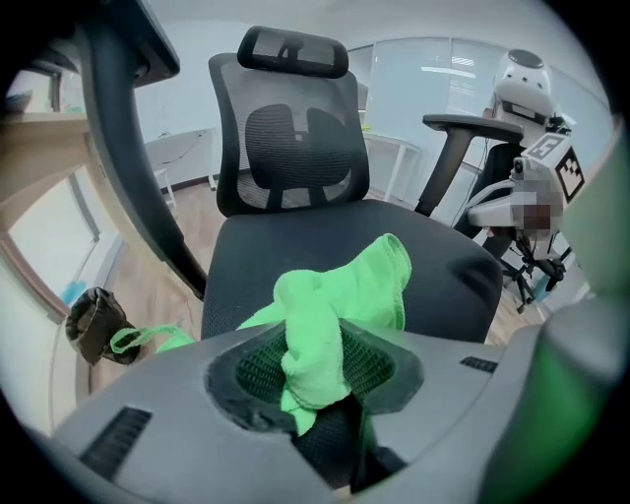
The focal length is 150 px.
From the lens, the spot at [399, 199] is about 1.980 m away.
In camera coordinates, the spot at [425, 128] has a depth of 1.324 m.
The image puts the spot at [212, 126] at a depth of 1.275 m.
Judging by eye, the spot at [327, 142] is 0.400 m from the camera.
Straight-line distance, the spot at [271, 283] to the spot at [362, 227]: 0.218 m.
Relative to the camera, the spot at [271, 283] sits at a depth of 0.170 m.
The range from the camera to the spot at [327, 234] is 0.272 m.
